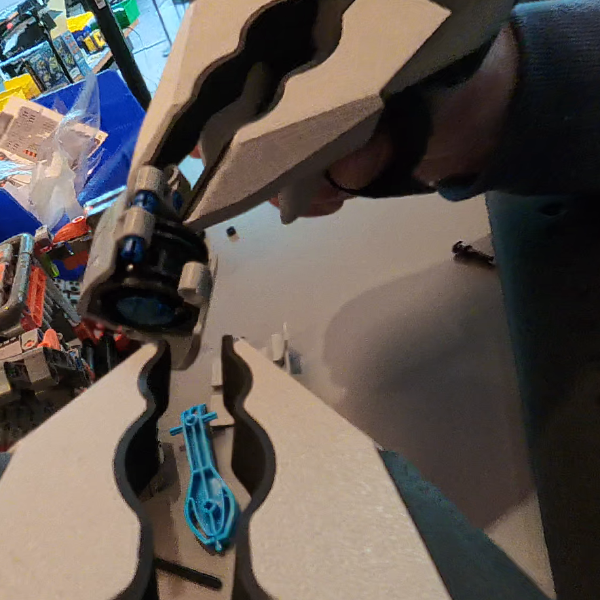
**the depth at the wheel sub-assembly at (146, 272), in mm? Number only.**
137

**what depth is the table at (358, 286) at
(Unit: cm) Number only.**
35.9

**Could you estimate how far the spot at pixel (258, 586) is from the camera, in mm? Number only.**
66

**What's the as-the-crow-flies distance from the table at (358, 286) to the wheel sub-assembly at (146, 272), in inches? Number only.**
9.2

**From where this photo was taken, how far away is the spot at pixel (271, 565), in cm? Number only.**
6.9

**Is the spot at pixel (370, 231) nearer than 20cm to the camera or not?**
No.

